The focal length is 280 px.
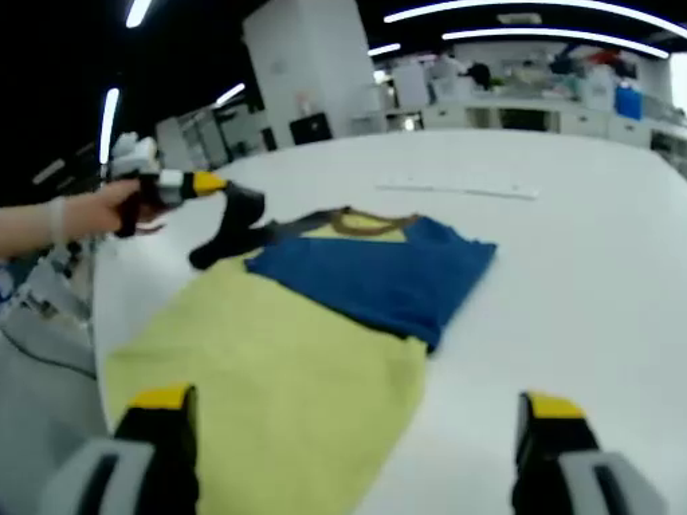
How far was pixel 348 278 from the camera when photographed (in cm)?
29.2

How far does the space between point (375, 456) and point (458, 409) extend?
60 mm

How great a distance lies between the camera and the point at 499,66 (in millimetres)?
4312

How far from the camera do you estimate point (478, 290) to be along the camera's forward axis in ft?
0.766

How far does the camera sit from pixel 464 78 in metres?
1.937

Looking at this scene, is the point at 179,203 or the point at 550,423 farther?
the point at 179,203

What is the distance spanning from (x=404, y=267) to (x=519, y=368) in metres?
0.154

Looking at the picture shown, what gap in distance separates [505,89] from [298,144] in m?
3.794

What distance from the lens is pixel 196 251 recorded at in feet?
1.583

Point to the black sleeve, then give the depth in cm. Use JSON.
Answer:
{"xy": [215, 244], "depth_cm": 46.8}

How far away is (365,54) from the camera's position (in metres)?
2.698

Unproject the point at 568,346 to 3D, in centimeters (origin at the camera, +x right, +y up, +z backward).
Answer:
(16.6, -6.6, -15.2)

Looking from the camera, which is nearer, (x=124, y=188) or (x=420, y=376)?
(x=420, y=376)

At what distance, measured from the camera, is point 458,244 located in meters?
0.292

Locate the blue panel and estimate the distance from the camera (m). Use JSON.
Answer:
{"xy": [373, 270], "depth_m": 0.292}

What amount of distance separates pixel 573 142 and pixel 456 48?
614.2cm

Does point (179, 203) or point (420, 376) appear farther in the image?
point (179, 203)

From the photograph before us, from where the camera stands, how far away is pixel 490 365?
0.168 meters

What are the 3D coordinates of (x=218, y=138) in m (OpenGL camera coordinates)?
(-2.796, 2.635, -5.407)
